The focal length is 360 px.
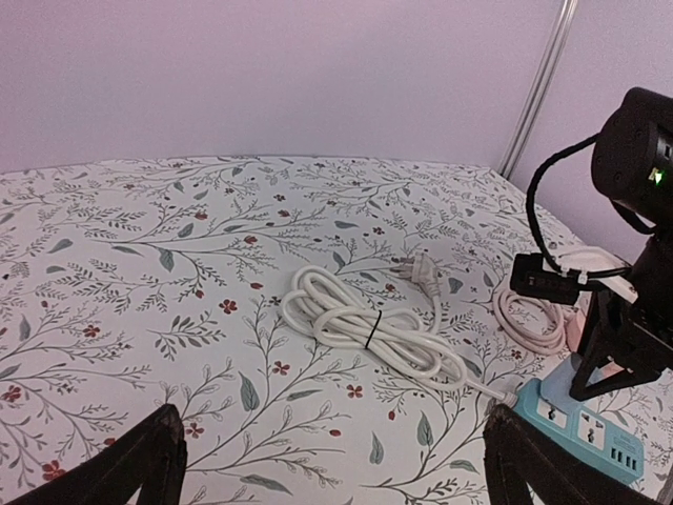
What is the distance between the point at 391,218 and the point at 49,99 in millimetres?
539

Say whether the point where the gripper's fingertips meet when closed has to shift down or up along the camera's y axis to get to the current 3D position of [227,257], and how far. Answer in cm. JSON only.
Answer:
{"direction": "up", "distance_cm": 4.2}

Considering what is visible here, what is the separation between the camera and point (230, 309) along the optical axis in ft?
1.032

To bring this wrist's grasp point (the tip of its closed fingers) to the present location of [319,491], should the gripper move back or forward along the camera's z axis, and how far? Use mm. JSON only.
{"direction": "forward", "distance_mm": 109}

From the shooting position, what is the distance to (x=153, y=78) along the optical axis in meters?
0.436

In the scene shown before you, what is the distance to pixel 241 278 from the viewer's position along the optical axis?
0.351m

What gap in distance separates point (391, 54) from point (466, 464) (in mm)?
606

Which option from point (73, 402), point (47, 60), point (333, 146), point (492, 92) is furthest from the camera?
point (492, 92)

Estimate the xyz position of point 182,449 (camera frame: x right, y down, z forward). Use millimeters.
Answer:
(-46, 62, 91)

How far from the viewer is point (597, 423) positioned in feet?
0.797

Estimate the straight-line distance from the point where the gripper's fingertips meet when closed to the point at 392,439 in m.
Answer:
0.184

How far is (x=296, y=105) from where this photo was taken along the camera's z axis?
0.562m

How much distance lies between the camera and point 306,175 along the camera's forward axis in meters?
0.564

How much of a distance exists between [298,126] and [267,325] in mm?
390

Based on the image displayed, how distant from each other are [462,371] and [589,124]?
0.710m

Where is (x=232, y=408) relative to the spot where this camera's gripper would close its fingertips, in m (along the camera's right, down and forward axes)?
(-0.074, 0.066, 0.146)

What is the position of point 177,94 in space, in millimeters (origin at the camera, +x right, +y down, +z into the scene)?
(-232, -228, 468)

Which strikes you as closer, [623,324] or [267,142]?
[623,324]

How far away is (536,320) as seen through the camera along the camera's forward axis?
15.61 inches

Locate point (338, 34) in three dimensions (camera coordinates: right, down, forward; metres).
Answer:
(0.008, -0.340, 0.506)

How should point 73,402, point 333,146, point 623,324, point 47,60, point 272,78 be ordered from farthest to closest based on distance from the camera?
point 333,146 → point 272,78 → point 47,60 → point 73,402 → point 623,324

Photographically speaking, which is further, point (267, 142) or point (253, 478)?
point (267, 142)

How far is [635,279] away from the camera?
0.612 feet

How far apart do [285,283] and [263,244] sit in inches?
2.57

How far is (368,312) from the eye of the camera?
0.304m

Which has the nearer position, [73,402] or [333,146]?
[73,402]

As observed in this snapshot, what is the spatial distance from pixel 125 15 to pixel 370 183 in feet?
1.525
